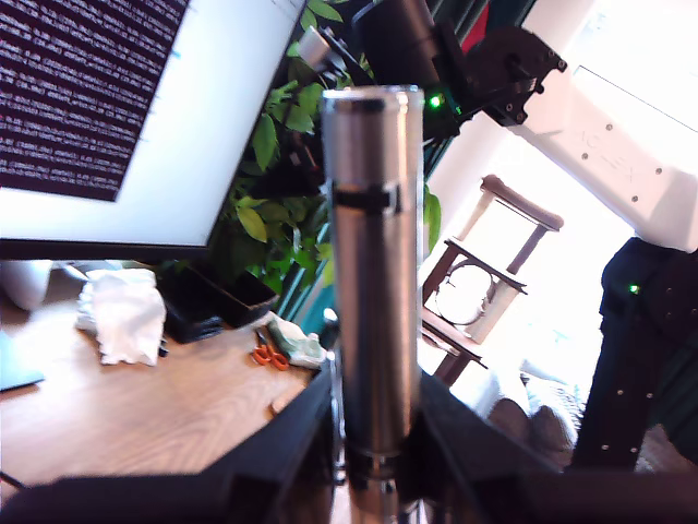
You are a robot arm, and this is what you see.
In this picture, how far from the camera is the metallic laser pointer at pixel [373, 263]?
A: 2 cm
B: 1 cm
C: 4 cm
D: 9 cm
Answer: D
In this picture, how far from the camera is the point at [120, 318]?
A: 190 cm
B: 55 cm
C: 102 cm
Answer: B
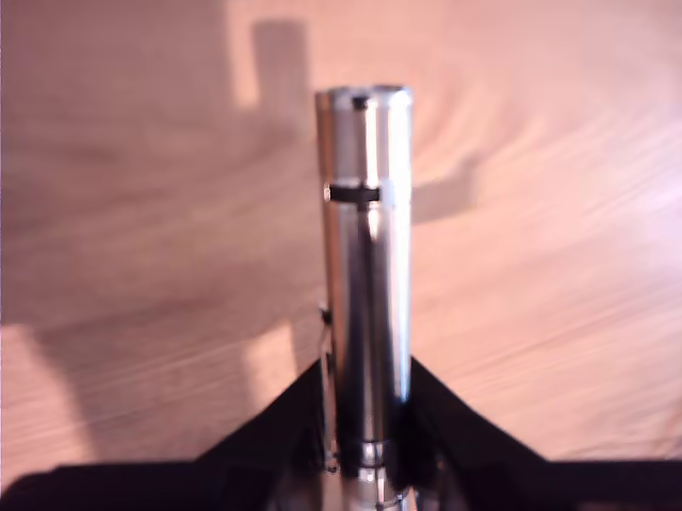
In this picture, how far from the camera is the tabletop at pixel [554, 267]?
A: 6 cm
B: 21 cm
C: 3 cm
D: 11 cm
Answer: B
In this picture, how far from the camera is the point at [36, 275]?
A: 15 cm
B: 42 cm
C: 25 cm
D: 71 cm
Answer: A
